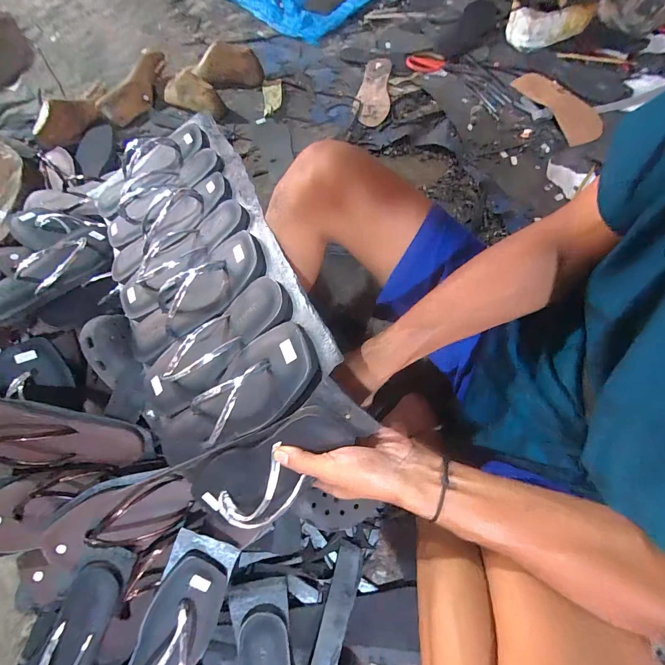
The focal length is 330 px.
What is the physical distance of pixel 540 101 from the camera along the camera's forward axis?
0.805 meters

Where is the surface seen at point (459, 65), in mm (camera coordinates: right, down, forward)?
(330, -690, 855)

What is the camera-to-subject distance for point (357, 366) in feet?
1.202

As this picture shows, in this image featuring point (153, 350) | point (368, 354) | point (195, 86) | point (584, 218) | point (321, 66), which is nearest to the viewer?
point (584, 218)

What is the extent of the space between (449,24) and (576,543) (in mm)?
1226

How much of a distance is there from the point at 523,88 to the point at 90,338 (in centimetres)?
107.4

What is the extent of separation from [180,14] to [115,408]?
1.140 m

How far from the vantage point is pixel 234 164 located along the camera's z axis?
518 mm

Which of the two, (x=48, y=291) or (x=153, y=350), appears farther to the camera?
(x=48, y=291)

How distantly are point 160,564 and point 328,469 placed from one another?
1.122 feet

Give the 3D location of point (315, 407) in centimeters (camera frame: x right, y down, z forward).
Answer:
(-1.6, 6.9, 30.5)

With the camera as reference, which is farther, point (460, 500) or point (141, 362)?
point (141, 362)

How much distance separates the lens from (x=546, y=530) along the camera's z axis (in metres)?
0.264

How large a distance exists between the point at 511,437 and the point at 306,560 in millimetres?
343

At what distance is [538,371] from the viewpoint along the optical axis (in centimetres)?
34.1

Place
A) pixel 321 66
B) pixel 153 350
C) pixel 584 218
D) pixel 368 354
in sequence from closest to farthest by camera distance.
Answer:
1. pixel 584 218
2. pixel 368 354
3. pixel 153 350
4. pixel 321 66

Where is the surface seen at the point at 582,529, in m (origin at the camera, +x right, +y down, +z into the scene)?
(0.197, 0.155, 0.260)

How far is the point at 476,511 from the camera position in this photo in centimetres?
27.7

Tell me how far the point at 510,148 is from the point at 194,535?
3.158ft

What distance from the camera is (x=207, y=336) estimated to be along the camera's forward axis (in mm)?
394

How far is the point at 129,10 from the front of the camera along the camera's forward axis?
3.177 feet

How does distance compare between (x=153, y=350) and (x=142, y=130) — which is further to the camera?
(x=142, y=130)

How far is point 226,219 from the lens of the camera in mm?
448
